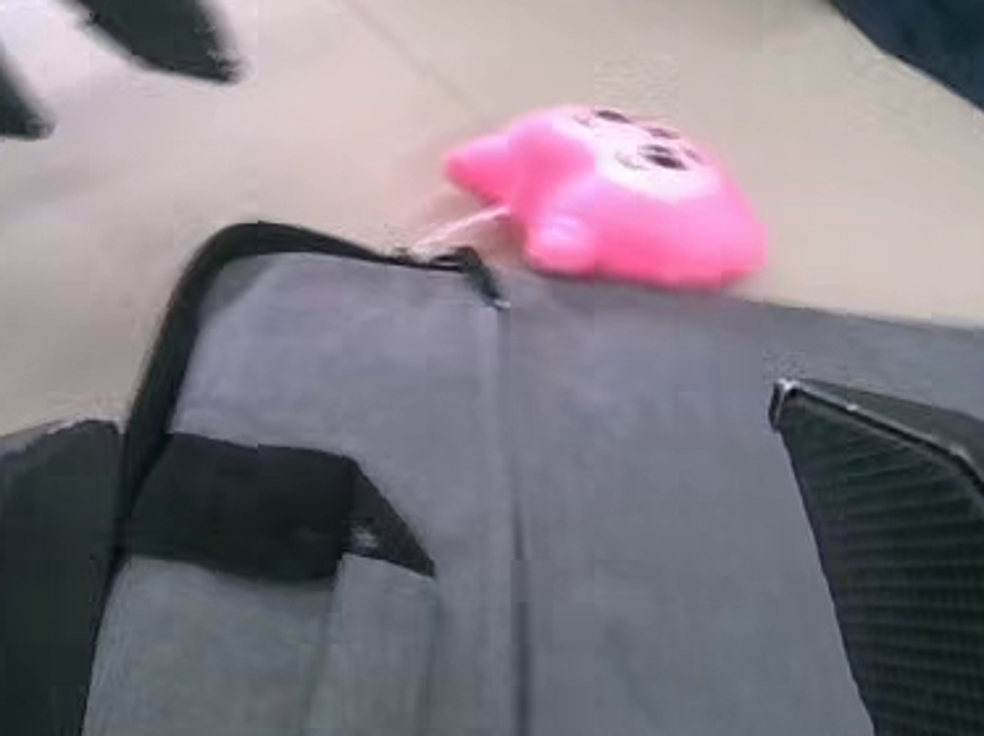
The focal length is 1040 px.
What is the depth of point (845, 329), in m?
0.319
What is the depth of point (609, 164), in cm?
34.9
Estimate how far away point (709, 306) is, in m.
0.336
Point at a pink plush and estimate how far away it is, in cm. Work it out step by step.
Pixel: (609, 193)
Endpoints: (451, 177), (747, 209)
Size in the image = sqrt((747 - 451)^2 + (209 - 177)^2) = 298 px
Actual size: about 10.5 cm
Depth = focal length * actual size / size in the image = 1040 * 10.5 / 298 = 36.6 cm
